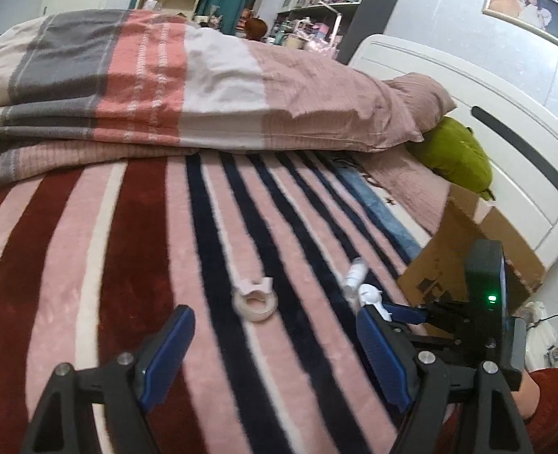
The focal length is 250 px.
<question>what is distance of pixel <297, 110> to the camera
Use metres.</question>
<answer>0.470m</answer>
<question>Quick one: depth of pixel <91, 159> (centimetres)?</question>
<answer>30.9cm</answer>
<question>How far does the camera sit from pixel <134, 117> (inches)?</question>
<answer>12.9in</answer>
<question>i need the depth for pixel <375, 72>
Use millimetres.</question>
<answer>1117mm</answer>
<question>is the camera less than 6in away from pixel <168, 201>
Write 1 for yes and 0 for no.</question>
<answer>0</answer>
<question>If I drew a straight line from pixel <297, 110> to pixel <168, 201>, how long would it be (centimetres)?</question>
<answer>31.9cm</answer>
